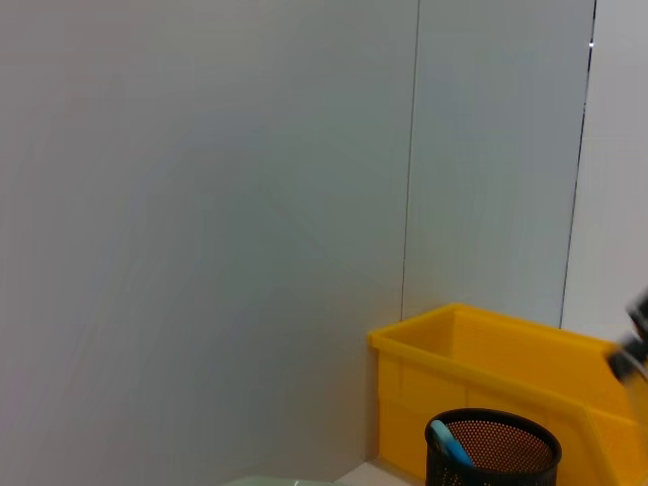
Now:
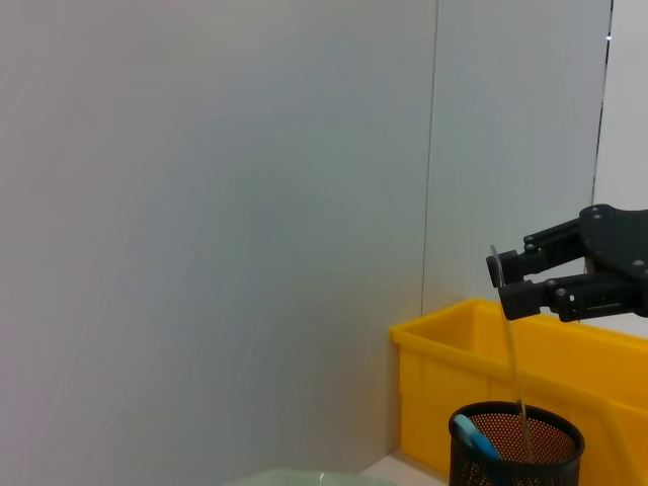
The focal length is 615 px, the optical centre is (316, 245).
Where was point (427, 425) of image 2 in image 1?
[405, 431]
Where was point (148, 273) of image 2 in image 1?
[118, 276]
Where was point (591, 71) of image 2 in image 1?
[573, 77]
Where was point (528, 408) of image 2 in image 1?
[505, 415]
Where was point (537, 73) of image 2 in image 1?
[519, 78]
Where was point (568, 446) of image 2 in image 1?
[545, 454]
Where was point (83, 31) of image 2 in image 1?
[51, 26]
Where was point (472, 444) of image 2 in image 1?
[447, 452]
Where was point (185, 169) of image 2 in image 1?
[158, 169]
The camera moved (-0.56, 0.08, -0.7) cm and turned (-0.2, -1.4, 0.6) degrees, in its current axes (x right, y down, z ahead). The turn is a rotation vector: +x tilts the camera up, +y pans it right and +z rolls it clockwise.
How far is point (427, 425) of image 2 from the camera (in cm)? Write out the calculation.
Match in image 1: (405, 431)
Lens distortion: small
Without the rotation = (405, 431) rotated by (0.2, 1.4, -0.6) degrees = (422, 428)
Disparity in x = 422 - 427 = -5 px, too small to triangulate
Depth ≈ 53.1 cm
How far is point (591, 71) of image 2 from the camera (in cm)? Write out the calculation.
Match in image 1: (573, 77)
Lens distortion: small
Without the rotation = (573, 77) rotated by (0.2, 1.4, -0.6) degrees = (589, 70)
Disparity in x = 589 - 591 = -2 px, too small to triangulate
Depth ≈ 76.9 cm
